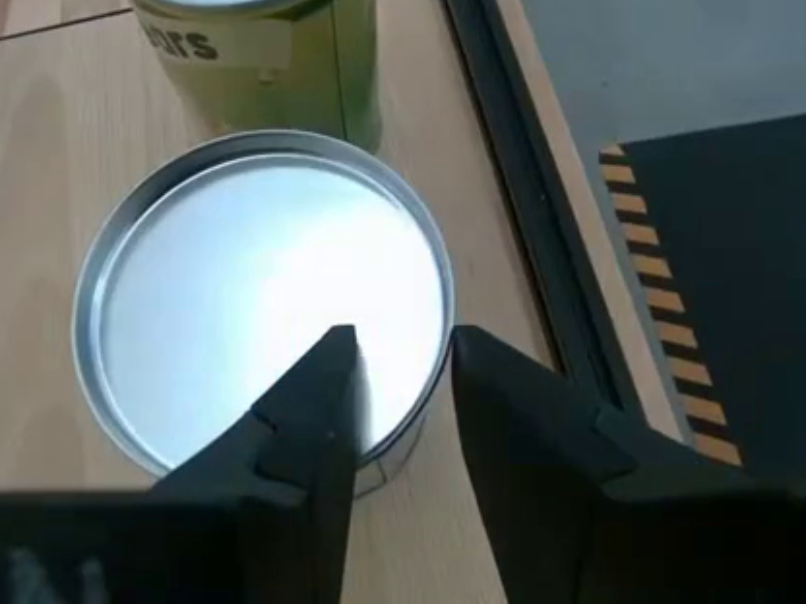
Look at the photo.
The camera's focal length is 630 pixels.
| the inner shelf can at pixel (256, 295) horizontal side vs hand | Left |
| the inner shelf can at pixel (256, 295) forward distance from tips along the gripper's axis | 9 millimeters |
